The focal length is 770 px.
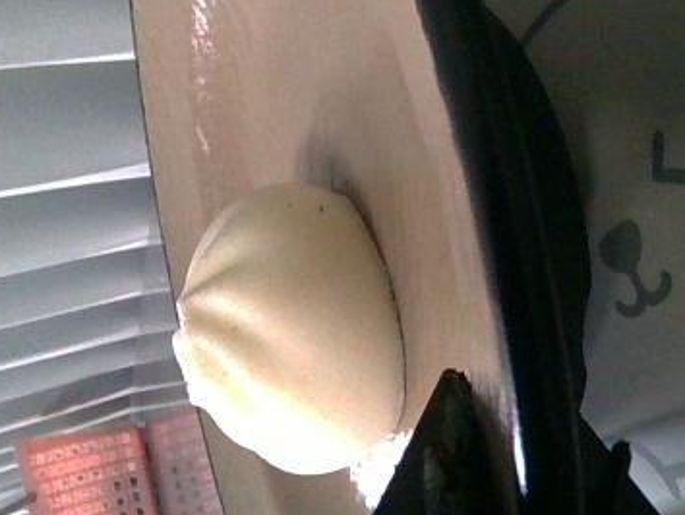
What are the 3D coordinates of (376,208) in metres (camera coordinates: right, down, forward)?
(0.007, -0.009, 0.147)

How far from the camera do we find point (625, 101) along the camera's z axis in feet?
0.393

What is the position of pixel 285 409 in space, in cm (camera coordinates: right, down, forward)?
(-1.0, 2.8, 14.4)

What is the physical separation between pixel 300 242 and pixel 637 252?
0.061m

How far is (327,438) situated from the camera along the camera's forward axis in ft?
0.476

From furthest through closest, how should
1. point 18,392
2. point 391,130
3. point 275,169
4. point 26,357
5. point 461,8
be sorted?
1. point 18,392
2. point 26,357
3. point 275,169
4. point 391,130
5. point 461,8

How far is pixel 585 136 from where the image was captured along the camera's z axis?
131 mm

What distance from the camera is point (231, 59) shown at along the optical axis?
0.202m

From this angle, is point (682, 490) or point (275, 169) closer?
point (682, 490)

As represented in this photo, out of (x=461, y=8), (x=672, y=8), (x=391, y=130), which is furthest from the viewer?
(x=391, y=130)

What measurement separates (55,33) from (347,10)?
36.3cm

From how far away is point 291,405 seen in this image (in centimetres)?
14.4

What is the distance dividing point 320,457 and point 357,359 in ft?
0.069

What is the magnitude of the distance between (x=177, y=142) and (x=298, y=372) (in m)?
0.127

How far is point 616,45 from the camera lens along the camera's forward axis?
120mm

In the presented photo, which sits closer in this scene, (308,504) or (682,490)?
(682,490)

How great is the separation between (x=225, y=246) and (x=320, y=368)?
3.1 centimetres

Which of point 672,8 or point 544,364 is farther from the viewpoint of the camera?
point 672,8

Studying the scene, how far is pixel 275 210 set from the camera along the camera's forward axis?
152 millimetres

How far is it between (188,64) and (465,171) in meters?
0.180

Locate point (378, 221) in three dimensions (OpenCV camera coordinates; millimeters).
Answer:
(7, -7, 147)

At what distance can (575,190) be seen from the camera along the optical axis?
5.31 inches

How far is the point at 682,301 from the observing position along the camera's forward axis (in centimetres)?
11.7
